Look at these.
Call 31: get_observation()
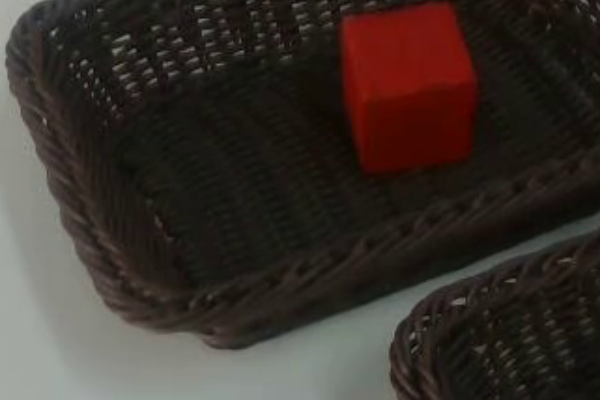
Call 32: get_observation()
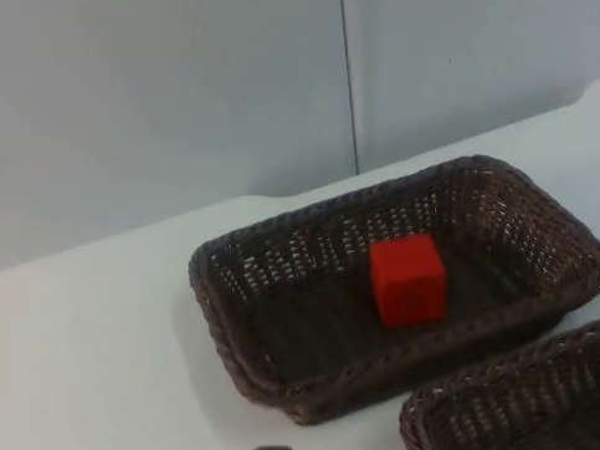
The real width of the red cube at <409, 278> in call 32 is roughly 55 mm.
